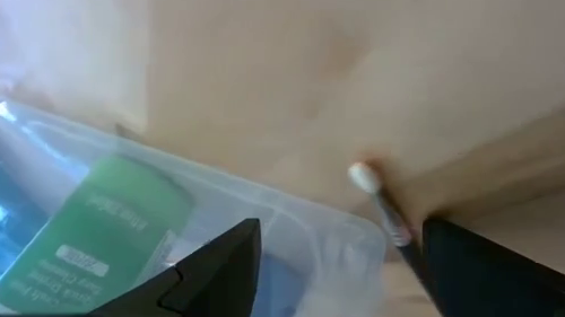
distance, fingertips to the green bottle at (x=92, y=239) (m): 0.100
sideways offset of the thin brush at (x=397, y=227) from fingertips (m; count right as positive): 0.015
